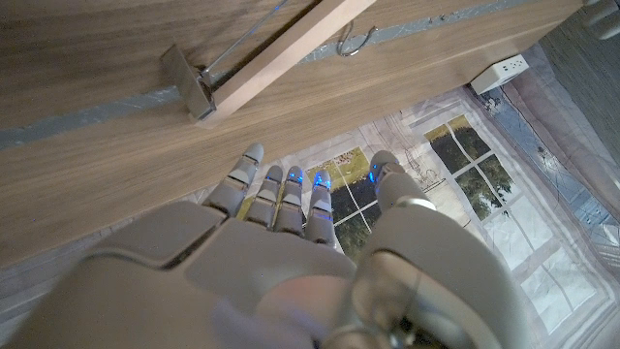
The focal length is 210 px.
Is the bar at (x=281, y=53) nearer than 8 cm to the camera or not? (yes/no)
no

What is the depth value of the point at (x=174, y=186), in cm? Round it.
Estimated at 36 cm.

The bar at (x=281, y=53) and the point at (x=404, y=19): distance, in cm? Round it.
They're about 17 cm apart.

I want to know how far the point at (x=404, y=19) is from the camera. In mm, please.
I'd say 255 mm.

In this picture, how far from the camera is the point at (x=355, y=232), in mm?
459 mm from the camera.

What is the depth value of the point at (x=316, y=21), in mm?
Somewhere near 179 mm.

